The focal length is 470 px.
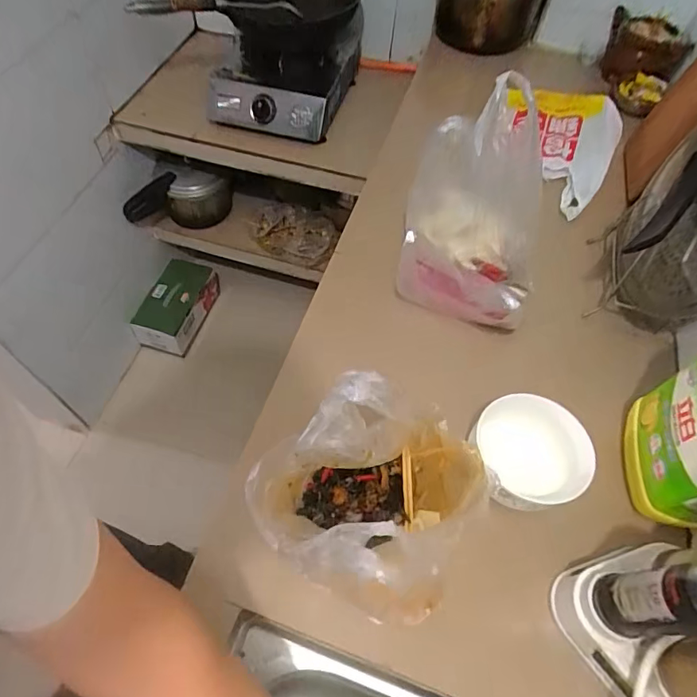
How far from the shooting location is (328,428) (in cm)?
40.4

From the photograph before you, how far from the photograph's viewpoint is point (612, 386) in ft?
2.30

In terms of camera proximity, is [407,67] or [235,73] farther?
[407,67]

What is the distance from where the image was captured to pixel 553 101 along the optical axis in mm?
887

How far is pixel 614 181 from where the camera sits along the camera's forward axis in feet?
2.59

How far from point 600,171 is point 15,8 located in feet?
3.44

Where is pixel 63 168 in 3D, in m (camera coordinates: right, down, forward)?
(-0.705, -0.444, 1.105)

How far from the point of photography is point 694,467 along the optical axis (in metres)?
0.47

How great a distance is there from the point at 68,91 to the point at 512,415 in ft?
3.73

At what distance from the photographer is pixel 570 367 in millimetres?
703

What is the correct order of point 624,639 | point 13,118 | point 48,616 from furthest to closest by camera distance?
point 13,118 > point 624,639 > point 48,616

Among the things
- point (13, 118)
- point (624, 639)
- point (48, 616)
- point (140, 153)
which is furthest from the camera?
point (140, 153)

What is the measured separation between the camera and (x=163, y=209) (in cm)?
131.6

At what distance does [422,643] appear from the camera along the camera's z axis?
606 mm

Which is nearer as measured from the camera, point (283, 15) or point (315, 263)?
point (283, 15)

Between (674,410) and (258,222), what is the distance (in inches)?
44.73

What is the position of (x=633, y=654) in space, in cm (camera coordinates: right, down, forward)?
(25.2, 27.4, 44.1)

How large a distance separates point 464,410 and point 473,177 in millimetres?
343

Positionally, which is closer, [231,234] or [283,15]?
[283,15]

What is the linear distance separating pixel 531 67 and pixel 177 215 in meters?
0.99

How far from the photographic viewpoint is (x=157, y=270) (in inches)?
59.09

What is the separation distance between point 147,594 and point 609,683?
44.1 cm

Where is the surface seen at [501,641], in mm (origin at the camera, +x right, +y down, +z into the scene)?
(182, 355, 583)
